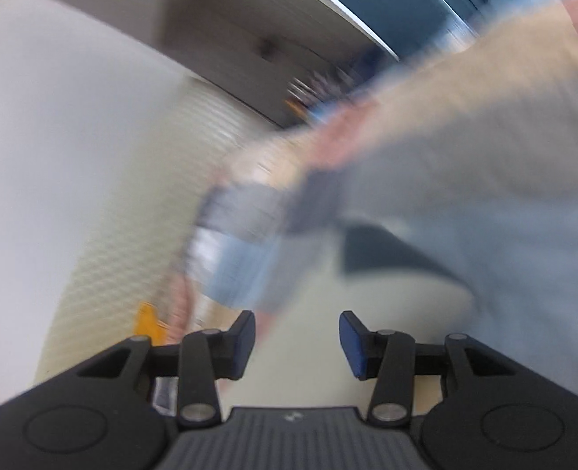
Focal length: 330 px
Operator: Where along the depth axis is point (44, 391), counting from the camera? Use inches.
Robot: 2.0 inches.
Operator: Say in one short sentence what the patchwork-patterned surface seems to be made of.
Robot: It seems to be made of soft fabric.
Operator: I'd like to know which is nearer the camera: the spot at pixel (48, 144) or point (457, 226).
Robot: Point (457, 226).
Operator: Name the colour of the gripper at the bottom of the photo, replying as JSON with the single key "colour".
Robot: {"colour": "black"}
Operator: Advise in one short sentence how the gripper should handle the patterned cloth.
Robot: Pinch a raised fold gently and lift it slowly so the cloth doesn't snag or pull.
